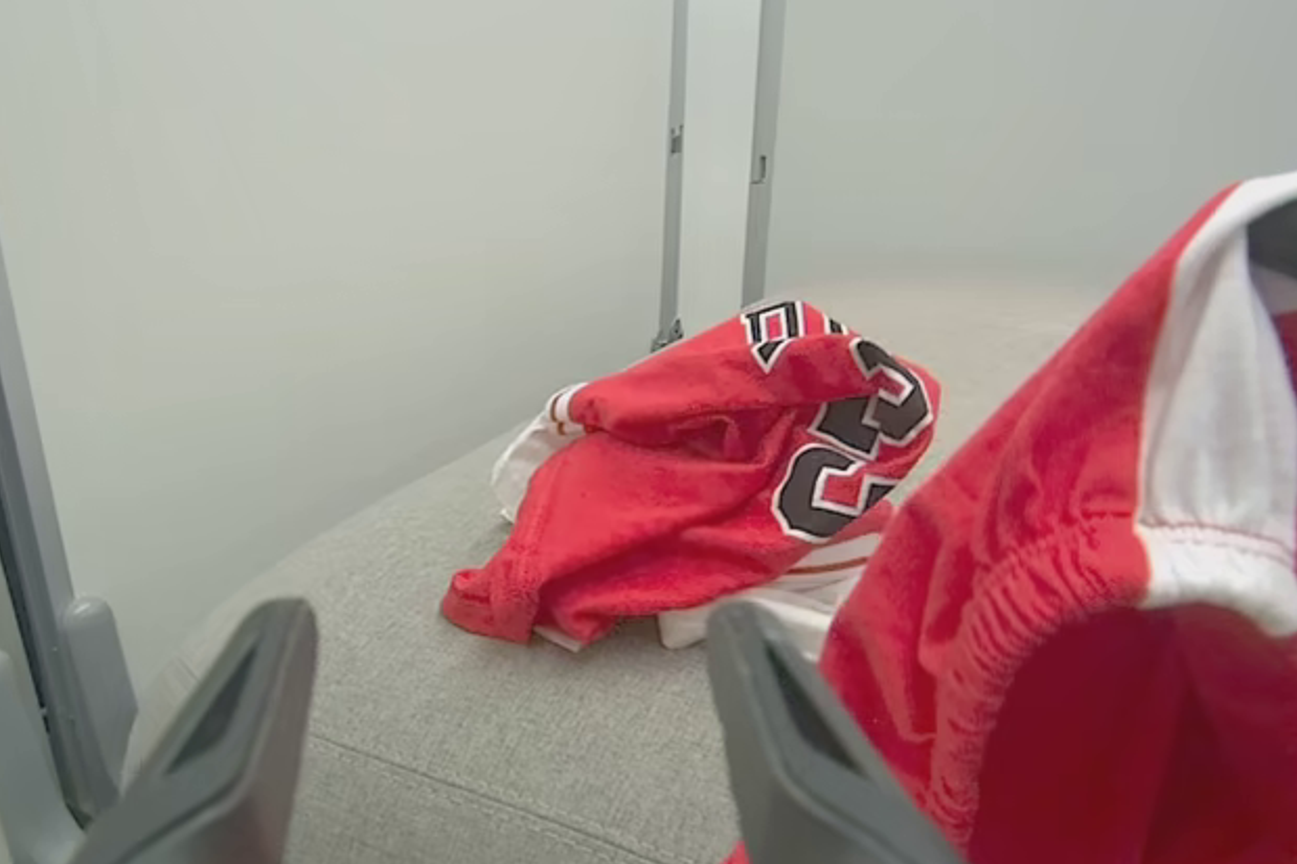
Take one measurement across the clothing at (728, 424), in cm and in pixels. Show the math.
True span ≈ 14.1 cm
Endpoints: (627, 616), (793, 302)
Span in pixels = √((793 − 627)² + (616 − 302)²) = 355 px
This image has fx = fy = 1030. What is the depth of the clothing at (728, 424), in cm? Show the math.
Distance from the camera = focal length × true span / span in pixels = 1030 × 14.1 / 355 = 40.9 cm
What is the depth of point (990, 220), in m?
1.226
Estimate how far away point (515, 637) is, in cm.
41.4
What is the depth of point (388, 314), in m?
0.957
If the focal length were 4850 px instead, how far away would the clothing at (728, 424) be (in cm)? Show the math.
Distance from the camera = focal length × true span / span in pixels = 4850 × 14.1 / 355 = 192.6 cm
